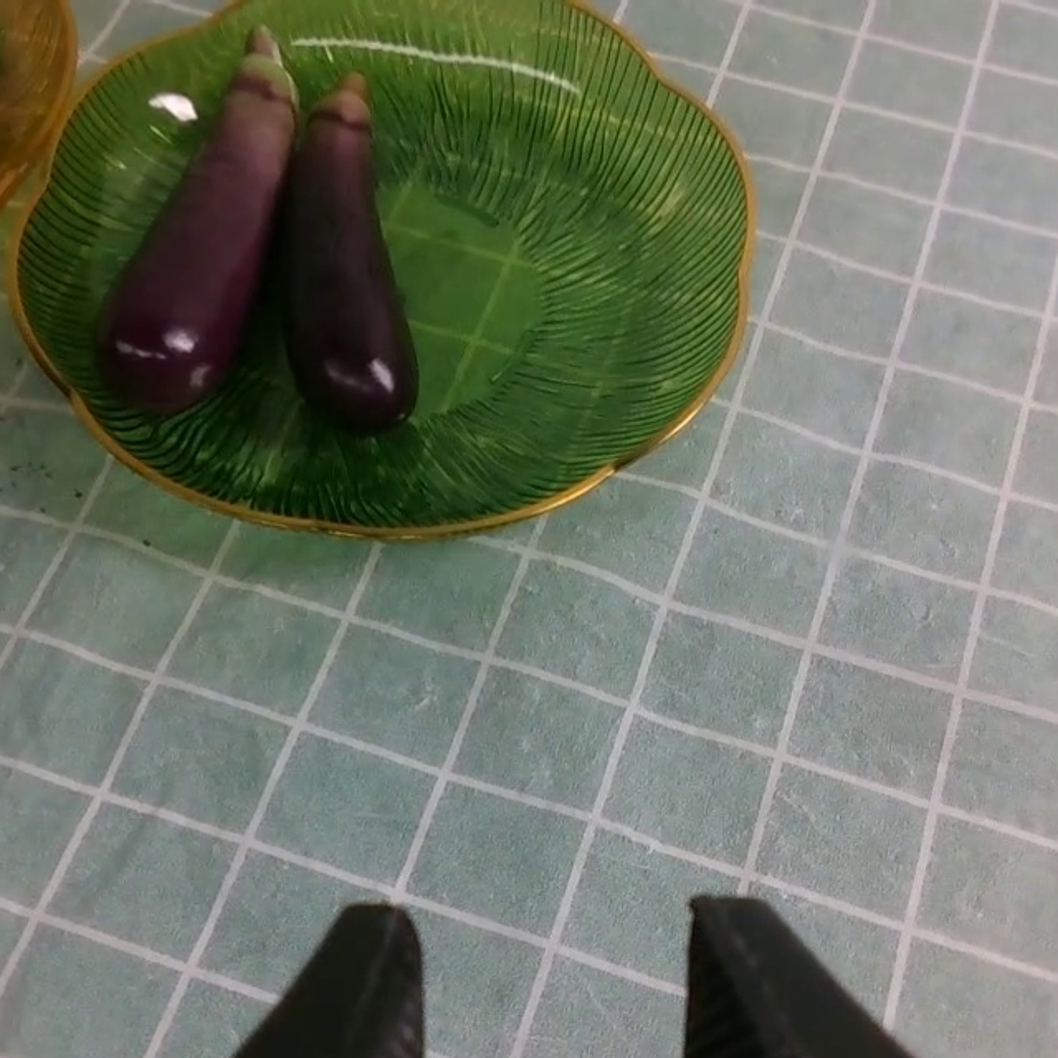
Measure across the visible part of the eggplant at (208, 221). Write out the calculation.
Real size ≈ 3.9 cm
Opposite edges: (167, 199), (267, 254)
Apparent size = √((267 - 167)² + (254 - 199)²) = 114 px
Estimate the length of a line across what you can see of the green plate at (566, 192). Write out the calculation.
Real size ≈ 24.5 cm
Opposite edges: (10, 268), (748, 268)
Apparent size = 748 - 10 = 738 px
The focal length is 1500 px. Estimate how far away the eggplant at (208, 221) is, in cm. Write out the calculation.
Distance from the camera = focal length · real size / apparent size = 1500 · 3.9 / 114 = 51.3 cm
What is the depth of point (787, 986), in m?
0.10
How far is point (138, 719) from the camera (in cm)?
46.1
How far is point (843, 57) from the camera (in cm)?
60.4
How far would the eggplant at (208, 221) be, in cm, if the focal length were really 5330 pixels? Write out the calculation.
Distance from the camera = focal length · real size / apparent size = 5330 · 3.9 / 114 = 182.3 cm
